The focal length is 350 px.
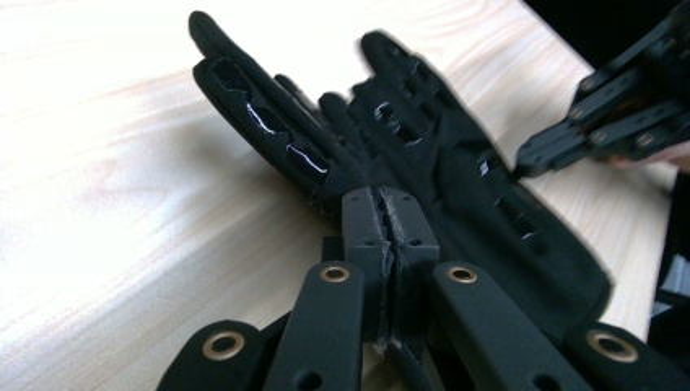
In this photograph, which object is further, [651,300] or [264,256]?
[651,300]

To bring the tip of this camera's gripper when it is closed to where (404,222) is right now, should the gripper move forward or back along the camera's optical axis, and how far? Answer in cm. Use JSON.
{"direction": "back", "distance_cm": 2.3}

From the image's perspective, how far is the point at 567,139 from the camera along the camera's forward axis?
0.713 feet

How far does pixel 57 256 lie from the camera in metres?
0.122

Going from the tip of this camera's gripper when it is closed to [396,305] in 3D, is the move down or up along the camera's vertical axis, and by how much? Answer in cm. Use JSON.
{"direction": "down", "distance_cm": 1.8}

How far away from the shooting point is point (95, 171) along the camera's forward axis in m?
0.139

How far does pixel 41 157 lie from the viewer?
0.438 feet

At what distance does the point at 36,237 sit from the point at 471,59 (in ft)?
1.027

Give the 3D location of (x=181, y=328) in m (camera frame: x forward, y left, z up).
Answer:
(0.128, 0.060, -0.048)

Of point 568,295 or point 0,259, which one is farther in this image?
point 568,295

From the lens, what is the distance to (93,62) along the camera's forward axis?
159 mm

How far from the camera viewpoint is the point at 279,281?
150 millimetres

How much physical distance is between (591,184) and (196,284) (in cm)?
30.3

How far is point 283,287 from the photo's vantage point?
0.149 meters

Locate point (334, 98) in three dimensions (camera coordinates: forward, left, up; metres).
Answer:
(0.205, 0.006, 0.056)

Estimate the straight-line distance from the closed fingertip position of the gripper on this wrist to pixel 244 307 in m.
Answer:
0.067

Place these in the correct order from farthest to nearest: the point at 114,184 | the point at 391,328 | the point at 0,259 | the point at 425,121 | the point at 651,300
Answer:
the point at 651,300 → the point at 425,121 → the point at 114,184 → the point at 0,259 → the point at 391,328

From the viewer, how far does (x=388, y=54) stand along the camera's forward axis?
244mm

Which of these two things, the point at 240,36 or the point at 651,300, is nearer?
the point at 240,36

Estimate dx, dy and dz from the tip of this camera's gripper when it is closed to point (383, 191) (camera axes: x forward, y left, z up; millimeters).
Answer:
(4, -3, 9)

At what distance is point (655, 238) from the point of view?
0.289m

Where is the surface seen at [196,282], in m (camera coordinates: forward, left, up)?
(0.136, 0.058, -0.034)

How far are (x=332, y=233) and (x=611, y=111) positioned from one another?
0.206 metres

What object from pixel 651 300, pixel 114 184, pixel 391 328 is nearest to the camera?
pixel 391 328

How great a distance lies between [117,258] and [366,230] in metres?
0.100

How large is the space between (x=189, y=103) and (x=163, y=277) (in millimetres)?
84

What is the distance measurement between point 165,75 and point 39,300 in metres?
0.109
